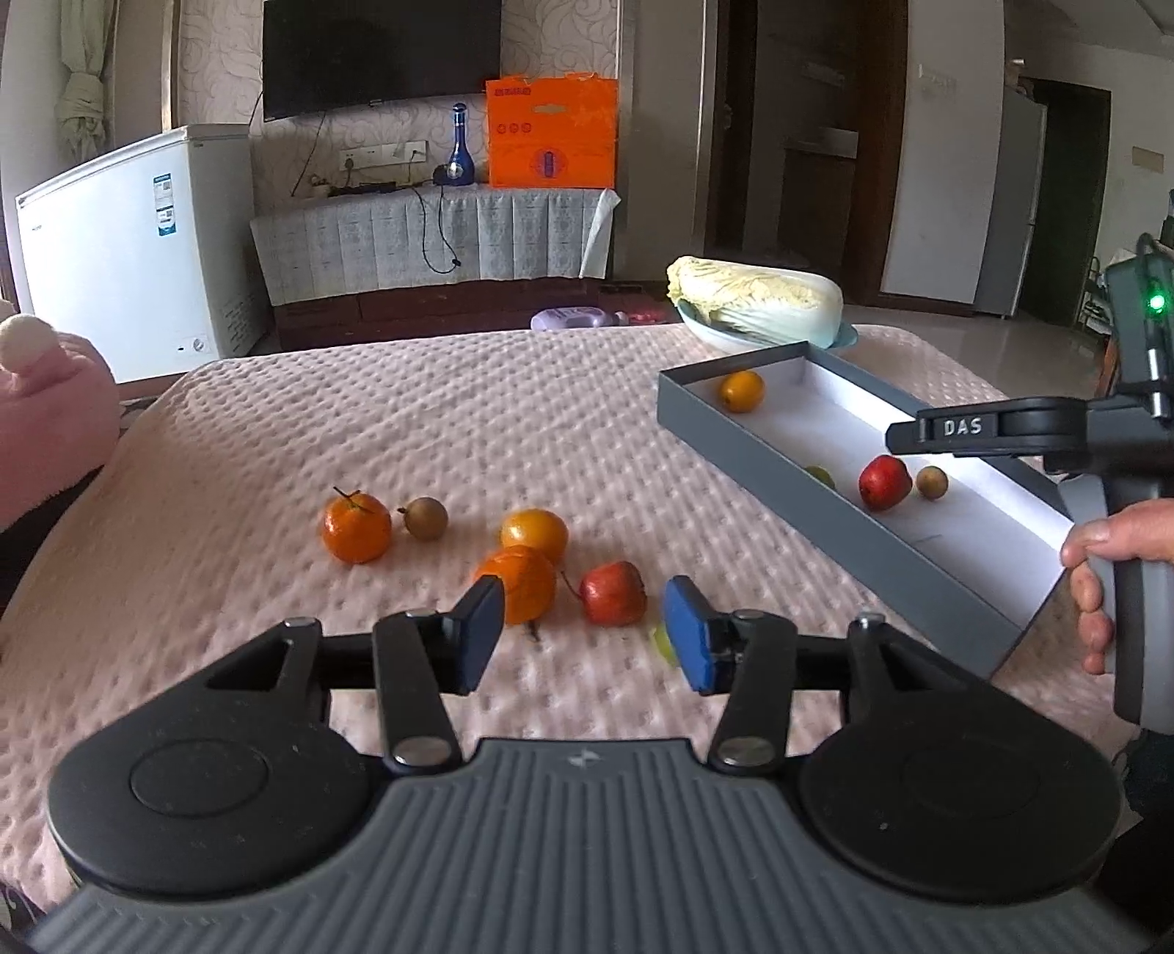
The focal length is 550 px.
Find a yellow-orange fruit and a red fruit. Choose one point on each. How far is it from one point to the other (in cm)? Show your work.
Yellow-orange fruit: pixel (535, 533), depth ≈ 27.4 cm
Red fruit: pixel (613, 593), depth ≈ 24.0 cm
Difference in the image plane ≈ 4.4 cm
Depth difference = 27.4 − 24.0 = 3.4 cm
Distance = √(difference in the image plane² + depth difference²) = √(4.4² + 3.4²) = 5.6 cm
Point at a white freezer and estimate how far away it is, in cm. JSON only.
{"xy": [139, 249], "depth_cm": 117.8}
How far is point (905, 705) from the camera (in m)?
0.06
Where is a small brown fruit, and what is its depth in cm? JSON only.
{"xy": [932, 481], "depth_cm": 32.4}
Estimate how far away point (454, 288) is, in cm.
171.1
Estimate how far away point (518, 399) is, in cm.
44.7
